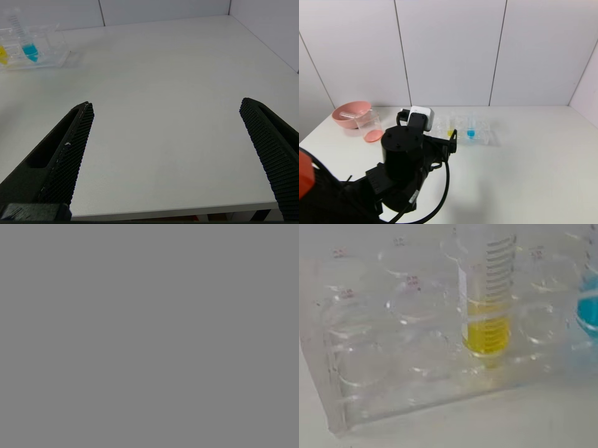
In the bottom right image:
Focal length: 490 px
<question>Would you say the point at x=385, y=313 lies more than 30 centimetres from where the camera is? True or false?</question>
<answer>True</answer>
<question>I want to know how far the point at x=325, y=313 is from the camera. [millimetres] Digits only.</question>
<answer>360</answer>
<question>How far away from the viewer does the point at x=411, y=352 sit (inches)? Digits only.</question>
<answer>12.9</answer>
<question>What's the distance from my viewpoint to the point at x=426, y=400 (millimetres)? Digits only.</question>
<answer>302</answer>
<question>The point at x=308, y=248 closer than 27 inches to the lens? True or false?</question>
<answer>True</answer>
